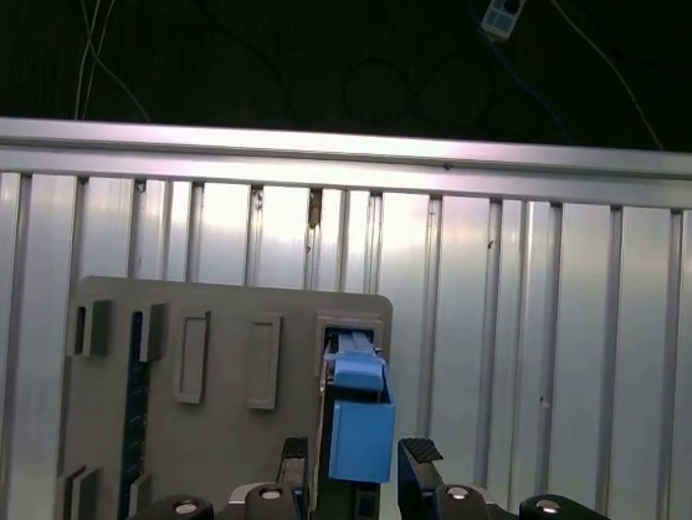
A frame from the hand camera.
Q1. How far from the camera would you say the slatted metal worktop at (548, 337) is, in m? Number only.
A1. 0.329

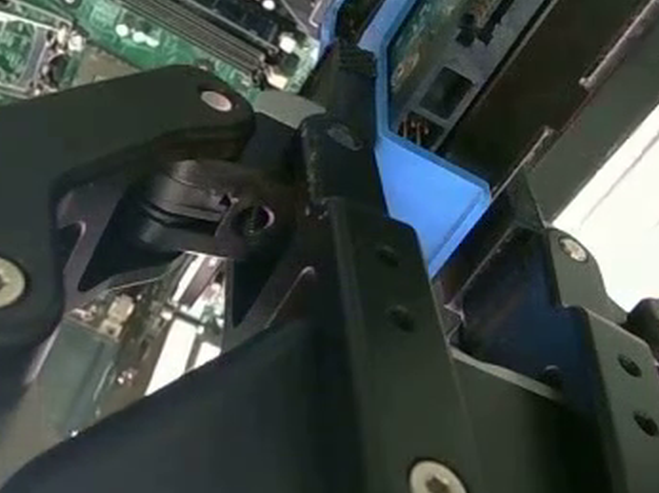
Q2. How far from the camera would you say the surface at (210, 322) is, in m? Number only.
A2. 0.505

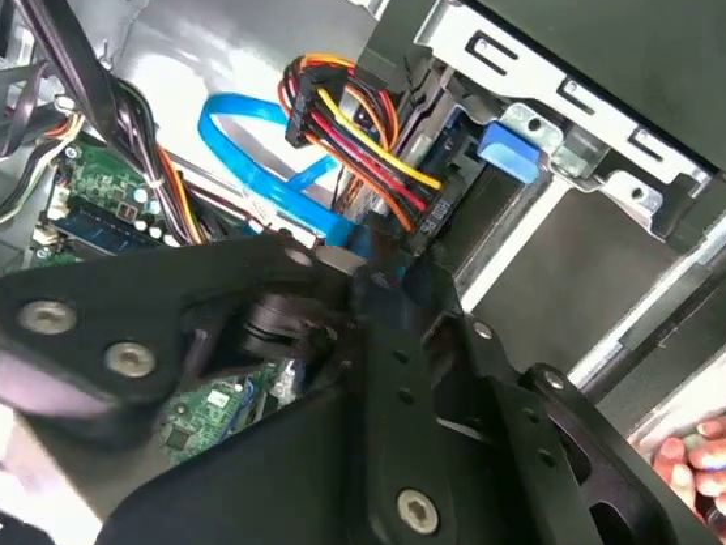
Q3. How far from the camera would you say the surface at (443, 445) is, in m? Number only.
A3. 0.077

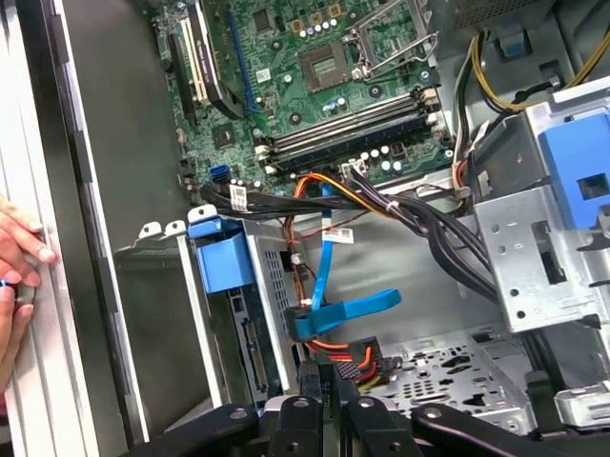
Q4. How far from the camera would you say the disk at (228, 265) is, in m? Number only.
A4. 0.207

